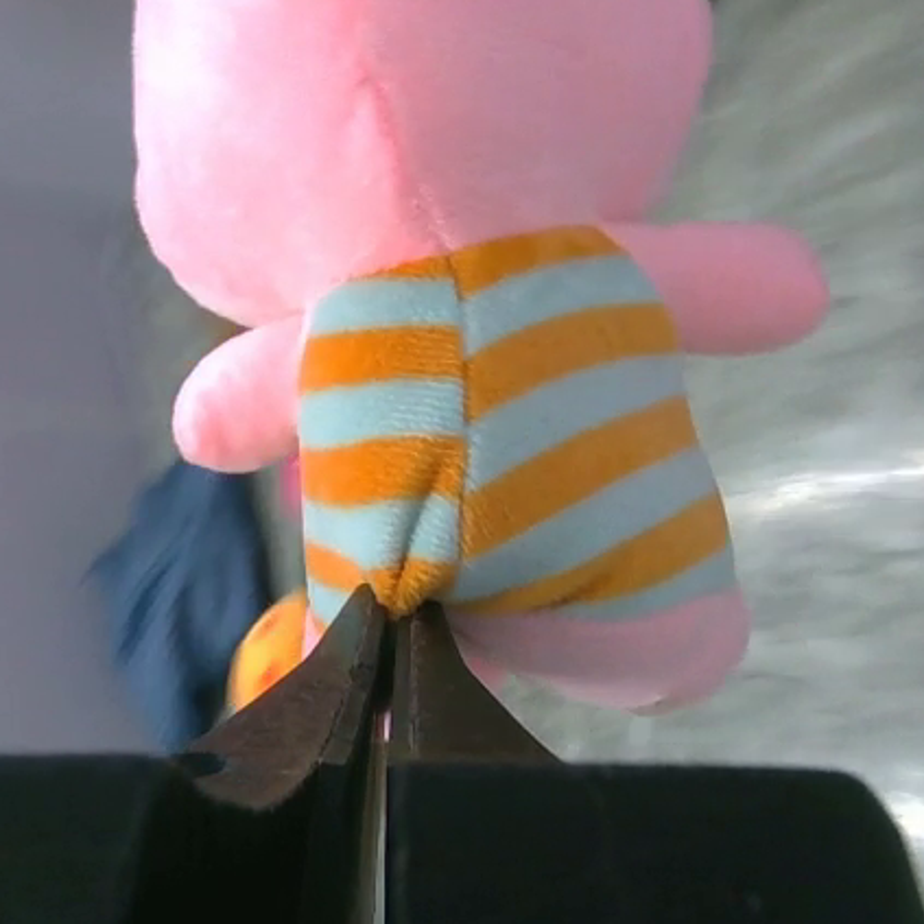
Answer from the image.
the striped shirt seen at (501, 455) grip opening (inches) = 2.4
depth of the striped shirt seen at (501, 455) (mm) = 123
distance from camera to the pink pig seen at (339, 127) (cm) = 13.1
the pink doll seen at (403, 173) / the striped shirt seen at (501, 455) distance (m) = 0.045
